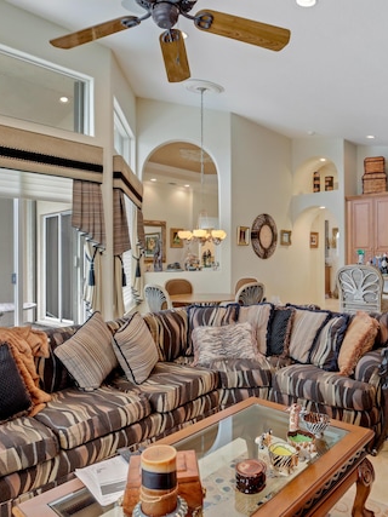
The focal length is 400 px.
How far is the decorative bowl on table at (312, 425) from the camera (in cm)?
191.3
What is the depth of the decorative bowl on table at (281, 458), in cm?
162.5
